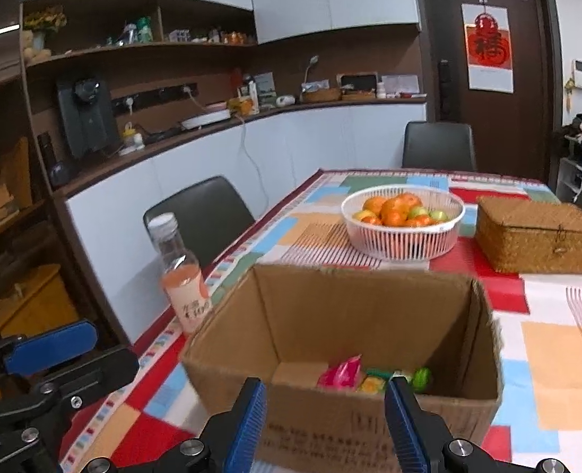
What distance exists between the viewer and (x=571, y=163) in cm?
154.3

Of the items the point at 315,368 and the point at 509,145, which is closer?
the point at 315,368

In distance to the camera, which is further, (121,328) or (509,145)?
(509,145)

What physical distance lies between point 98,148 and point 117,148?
147 millimetres

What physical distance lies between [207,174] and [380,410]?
4.587ft

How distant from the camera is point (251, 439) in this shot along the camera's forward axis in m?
0.088

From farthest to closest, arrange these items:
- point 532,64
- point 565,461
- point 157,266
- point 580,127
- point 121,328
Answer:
point 532,64, point 580,127, point 157,266, point 121,328, point 565,461

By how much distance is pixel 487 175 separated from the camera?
1.033 metres

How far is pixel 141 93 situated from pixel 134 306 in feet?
3.697

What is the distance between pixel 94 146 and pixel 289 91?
59.36 inches

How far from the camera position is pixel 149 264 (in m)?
1.143

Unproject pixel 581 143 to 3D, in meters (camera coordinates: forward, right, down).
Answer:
(1.359, 1.714, -0.688)

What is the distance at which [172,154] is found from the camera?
4.062ft

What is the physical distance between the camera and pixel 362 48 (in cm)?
195.7

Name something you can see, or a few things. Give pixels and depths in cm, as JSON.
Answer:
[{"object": "open cardboard box", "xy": [347, 335], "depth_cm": 34.1}, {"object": "white fruit basket", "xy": [403, 229], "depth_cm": 53.6}, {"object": "wicker case", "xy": [541, 242], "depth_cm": 45.0}, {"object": "green lollipop", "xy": [422, 376], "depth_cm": 29.9}, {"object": "pink packet", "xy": [342, 372], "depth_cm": 32.2}]

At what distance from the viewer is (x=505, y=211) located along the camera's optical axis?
51.2 cm

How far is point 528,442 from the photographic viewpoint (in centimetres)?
22.0

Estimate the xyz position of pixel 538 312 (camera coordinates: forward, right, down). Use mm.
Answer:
(388, 380, 100)
